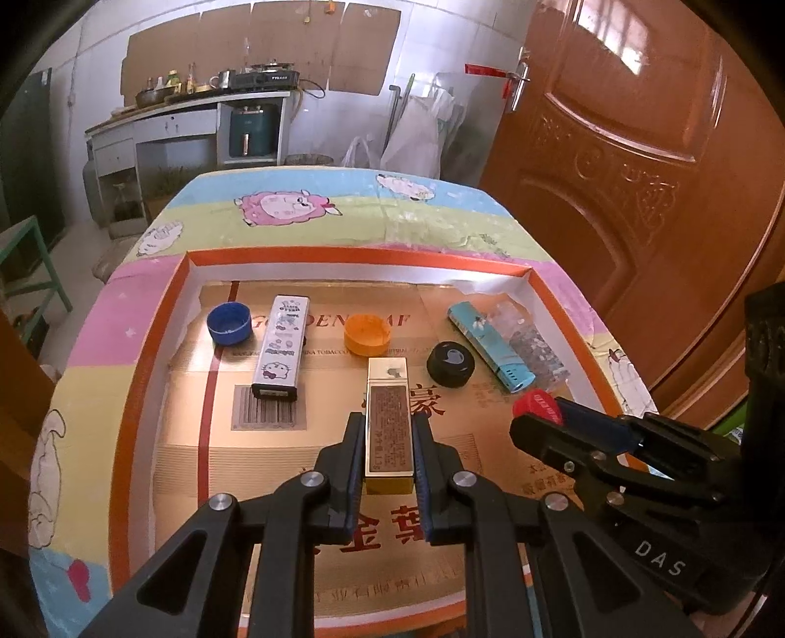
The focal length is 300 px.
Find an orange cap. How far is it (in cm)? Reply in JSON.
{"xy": [366, 333], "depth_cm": 18.7}
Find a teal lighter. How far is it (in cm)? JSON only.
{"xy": [508, 366], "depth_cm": 19.2}
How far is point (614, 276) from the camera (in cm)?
48.3
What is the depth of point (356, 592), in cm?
10.1
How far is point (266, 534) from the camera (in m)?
0.056
